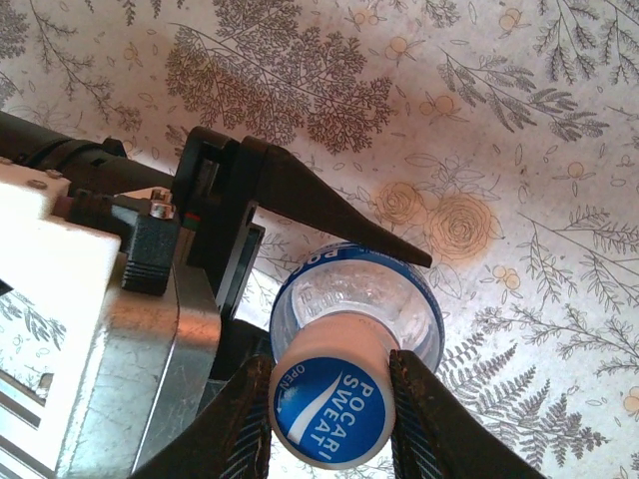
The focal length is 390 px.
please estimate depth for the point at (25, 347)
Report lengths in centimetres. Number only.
28.8
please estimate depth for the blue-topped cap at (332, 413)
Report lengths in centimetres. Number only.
8.7
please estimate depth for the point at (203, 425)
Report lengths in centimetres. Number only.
6.0
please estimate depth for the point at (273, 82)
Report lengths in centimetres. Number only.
25.3
